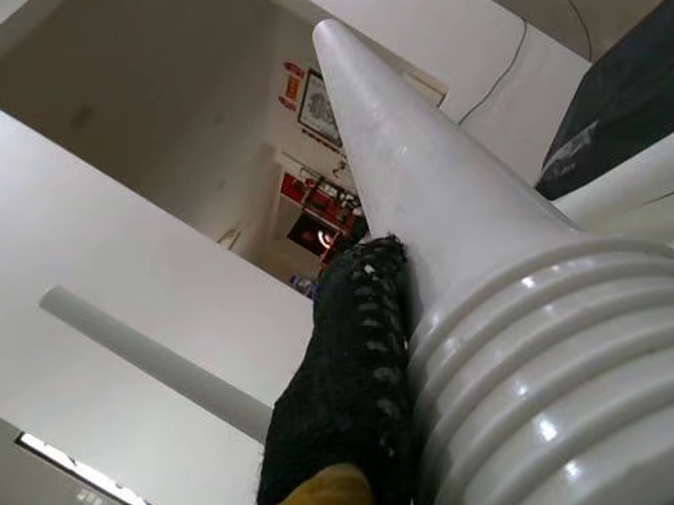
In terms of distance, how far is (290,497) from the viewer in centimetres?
6.4

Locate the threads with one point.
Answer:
[566,320]

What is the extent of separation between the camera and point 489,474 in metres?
0.069

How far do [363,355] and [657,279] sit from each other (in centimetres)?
4.5

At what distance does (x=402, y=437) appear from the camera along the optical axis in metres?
0.069

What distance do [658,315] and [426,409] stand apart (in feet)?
0.111

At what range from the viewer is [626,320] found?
7.1 cm

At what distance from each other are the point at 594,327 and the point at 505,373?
0.044 ft

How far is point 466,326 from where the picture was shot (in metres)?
0.073

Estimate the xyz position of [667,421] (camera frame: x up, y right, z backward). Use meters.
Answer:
(-0.020, 0.039, -0.063)

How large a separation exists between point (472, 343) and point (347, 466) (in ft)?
0.074

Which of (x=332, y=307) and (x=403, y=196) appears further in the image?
(x=403, y=196)

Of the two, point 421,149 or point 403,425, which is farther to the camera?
point 421,149

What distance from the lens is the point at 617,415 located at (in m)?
0.064

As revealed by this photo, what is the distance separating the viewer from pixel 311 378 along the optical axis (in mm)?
69

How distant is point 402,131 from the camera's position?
122 millimetres

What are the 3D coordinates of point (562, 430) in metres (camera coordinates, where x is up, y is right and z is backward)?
(-0.022, 0.028, -0.066)
